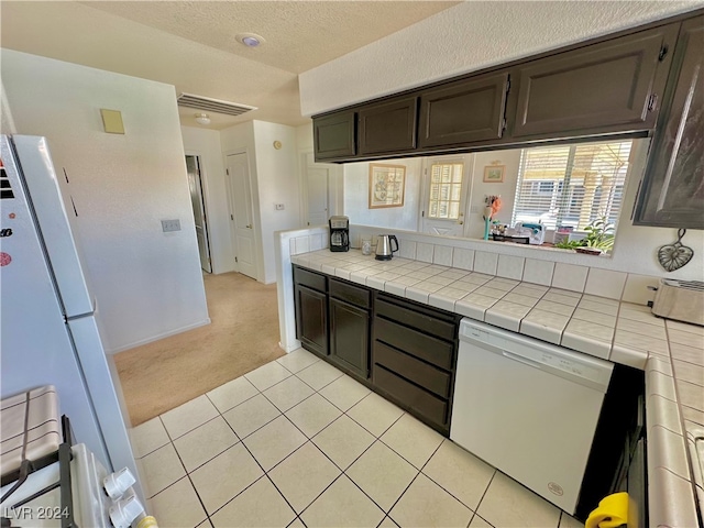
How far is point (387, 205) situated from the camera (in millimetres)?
3922

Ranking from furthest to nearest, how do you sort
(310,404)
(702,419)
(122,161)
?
(122,161), (310,404), (702,419)

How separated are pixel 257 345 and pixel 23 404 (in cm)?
205

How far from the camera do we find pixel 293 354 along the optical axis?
8.79ft

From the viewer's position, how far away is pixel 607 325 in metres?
1.27

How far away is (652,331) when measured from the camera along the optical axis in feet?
4.01

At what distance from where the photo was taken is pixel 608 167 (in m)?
3.54

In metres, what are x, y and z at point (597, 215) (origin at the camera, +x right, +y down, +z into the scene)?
(3.15, -0.63, 3.69)

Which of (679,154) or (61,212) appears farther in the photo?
(679,154)

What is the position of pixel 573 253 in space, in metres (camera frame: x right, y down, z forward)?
(1.27, -0.06, 1.65)

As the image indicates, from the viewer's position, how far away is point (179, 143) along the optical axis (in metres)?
2.79

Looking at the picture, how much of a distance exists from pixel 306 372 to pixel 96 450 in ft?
4.99

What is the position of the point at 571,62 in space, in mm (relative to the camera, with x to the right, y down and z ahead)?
(986, -906, 1292)

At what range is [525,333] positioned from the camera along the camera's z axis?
51.6 inches

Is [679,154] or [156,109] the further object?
[156,109]

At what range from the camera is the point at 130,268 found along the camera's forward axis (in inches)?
107

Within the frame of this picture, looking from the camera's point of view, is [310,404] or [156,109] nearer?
[310,404]

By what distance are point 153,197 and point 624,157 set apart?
5.06m

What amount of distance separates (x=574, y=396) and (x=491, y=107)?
1449mm

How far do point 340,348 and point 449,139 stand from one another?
1684 mm

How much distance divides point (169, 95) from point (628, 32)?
10.5 ft

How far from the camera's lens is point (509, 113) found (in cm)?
150

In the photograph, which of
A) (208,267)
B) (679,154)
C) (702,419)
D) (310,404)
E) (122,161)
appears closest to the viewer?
(702,419)
